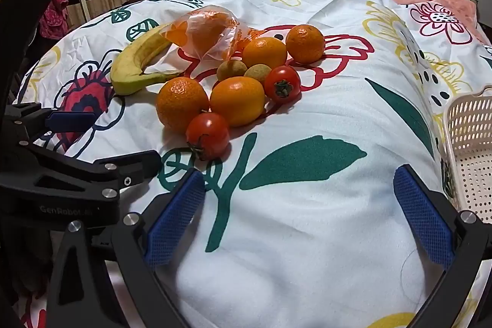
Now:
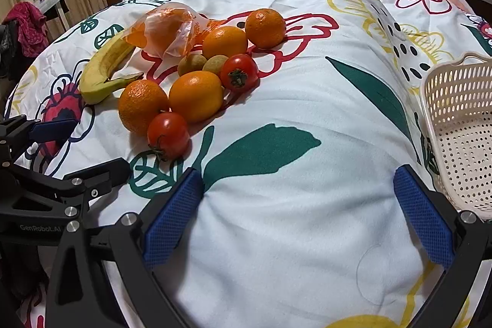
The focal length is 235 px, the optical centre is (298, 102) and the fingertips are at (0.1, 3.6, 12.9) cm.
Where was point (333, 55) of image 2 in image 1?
[371, 77]
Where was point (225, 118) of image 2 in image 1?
[268, 126]
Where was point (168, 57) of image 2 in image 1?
[208, 59]
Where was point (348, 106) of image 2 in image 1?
[388, 126]
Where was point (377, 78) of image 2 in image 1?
[410, 102]
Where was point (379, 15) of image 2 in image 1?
[407, 41]
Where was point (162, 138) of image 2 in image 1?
[204, 137]
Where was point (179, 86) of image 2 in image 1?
[223, 89]
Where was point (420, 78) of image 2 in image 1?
[440, 105]
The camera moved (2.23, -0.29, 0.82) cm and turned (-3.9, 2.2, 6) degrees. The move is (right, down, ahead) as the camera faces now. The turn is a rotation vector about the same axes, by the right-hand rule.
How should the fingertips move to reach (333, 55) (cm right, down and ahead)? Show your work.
In image 1: (371, 77)
Lens distortion: too large to triangulate
Depth by eye ≈ 17.4 cm
Right of the camera ≈ 2.7 cm
Down from the camera ≈ -3.6 cm
Offset = (right, down, depth) - fingertips = (2.7, -3.6, 17.4) - (0.1, 3.6, 12.9) = (2.6, -7.2, 4.5) cm
Between the fingers? no
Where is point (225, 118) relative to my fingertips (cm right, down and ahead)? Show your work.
In image 1: (268, 126)
Lens distortion: small
With the camera's turn undone = (268, 126) rotated by (3.9, -2.2, -6) degrees = (261, 114)
Parallax in x = 261 - 225 = 36 px
Pixels from centre = 261 - 298 = -37 px
Depth = (focal length · move right - pixels from centre · move ahead) / parallax = (235 · 2.23 - (-37) · 0.82) / 36 = (524.05 - (-30.34)) / 36 = 554.39 / 36 = 15.4 cm
Right of the camera = (x - centre x) · depth / focal length = (225 - 298) · 15.4 / 235 = -4.8 cm
Down from the camera = (y - centre y) · depth / focal length = (118 - 102) · 15.4 / 235 = 1.0 cm
Offset = (right, down, depth) - fingertips = (-4.8, 1.0, 15.4) - (0.1, 3.6, 12.9) = (-4.9, -2.6, 2.5) cm
Between the fingers? no
